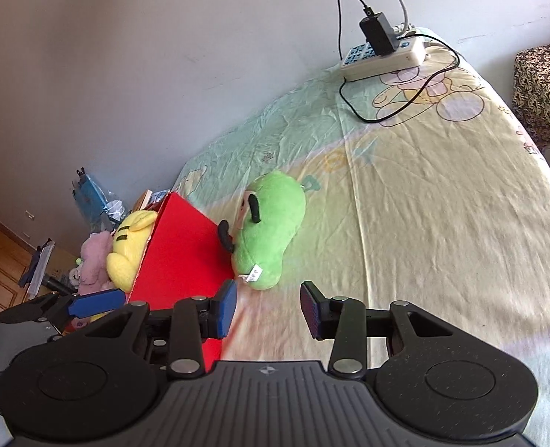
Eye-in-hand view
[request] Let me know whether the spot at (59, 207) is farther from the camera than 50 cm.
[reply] Yep.
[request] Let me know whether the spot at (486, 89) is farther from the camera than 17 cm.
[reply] Yep.
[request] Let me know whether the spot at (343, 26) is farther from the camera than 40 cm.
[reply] Yep.
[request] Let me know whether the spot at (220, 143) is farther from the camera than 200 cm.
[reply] Nope.
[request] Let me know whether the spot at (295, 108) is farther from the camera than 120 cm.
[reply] Nope.
